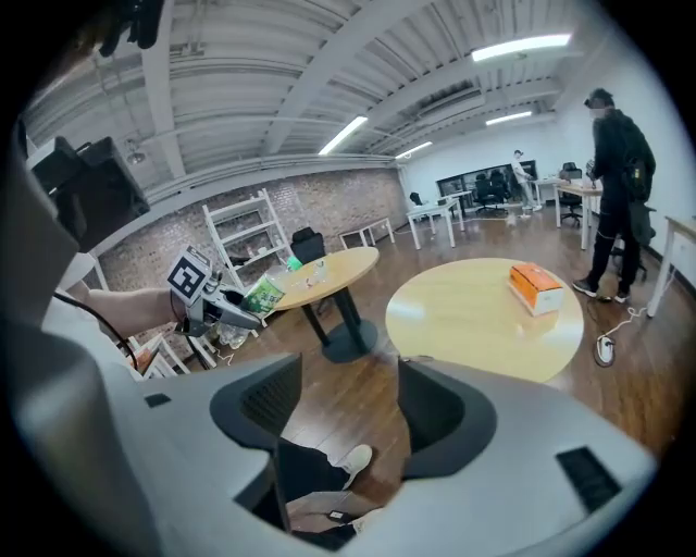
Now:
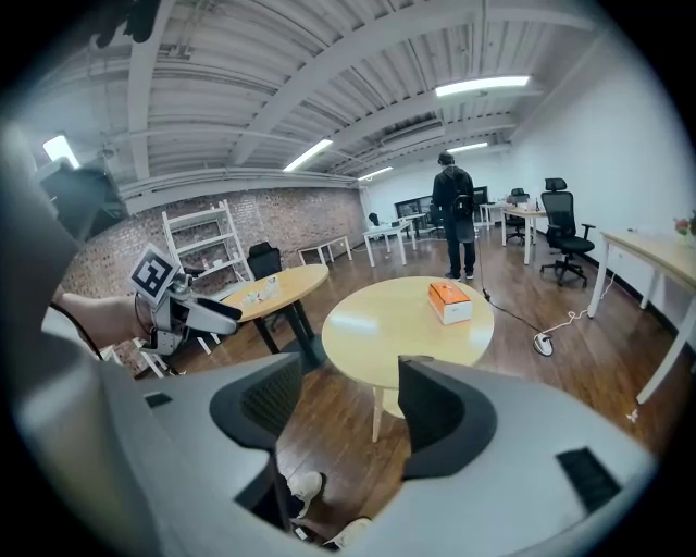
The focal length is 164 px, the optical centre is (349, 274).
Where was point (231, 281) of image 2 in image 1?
[276, 267]
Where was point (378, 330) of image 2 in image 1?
[456, 321]
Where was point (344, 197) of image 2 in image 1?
[382, 177]
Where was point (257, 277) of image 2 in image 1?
[303, 263]
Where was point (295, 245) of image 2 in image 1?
[336, 229]
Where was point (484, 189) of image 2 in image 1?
[532, 164]
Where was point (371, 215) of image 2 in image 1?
[412, 195]
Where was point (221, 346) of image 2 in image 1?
[268, 329]
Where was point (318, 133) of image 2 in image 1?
[350, 112]
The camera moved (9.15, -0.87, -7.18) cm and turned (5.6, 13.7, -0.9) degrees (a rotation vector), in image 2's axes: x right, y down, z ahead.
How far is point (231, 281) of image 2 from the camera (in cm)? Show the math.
Same point in image 1: (276, 267)
Lens distortion: too large to triangulate
Estimated depth ≈ 273.8 cm
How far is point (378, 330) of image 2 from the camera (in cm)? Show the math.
Same point in image 1: (456, 321)
Lens distortion: too large to triangulate
Estimated depth ≈ 49.5 cm
